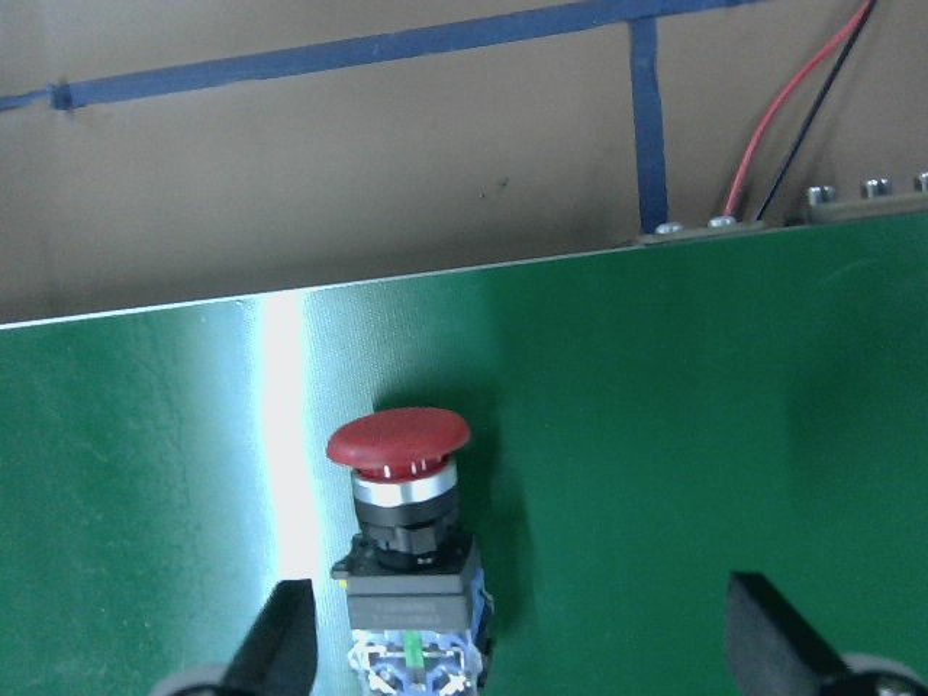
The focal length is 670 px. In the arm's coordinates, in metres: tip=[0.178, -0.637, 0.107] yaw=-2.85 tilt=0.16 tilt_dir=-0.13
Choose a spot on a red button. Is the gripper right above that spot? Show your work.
Red button: at (395, 445)
Going straight down, the gripper lands at: (527, 531)
Offset right in the picture ≈ -0.034 m
Offset up in the picture ≈ 0.031 m
Picture right, in the arm's axes = (cos(yaw), sin(yaw)) = (cos(-2.85), sin(-2.85)) = (-0.958, -0.287)
Picture up, in the arm's axes = (-sin(yaw), cos(yaw)) = (0.287, -0.958)
Move = offset right × picture right + offset up × picture up = -0.034 × (-0.958, -0.287) + 0.031 × (0.287, -0.958) = (0.041, -0.020) m
Target = tip + move = (0.178, -0.637) + (0.041, -0.020) = (0.219, -0.657) m
Distance to move = √(0.041² + (-0.020)²) = 0.046 m
Lined up (within 0.02 m)? 0.046 ≥ 0.02, so no
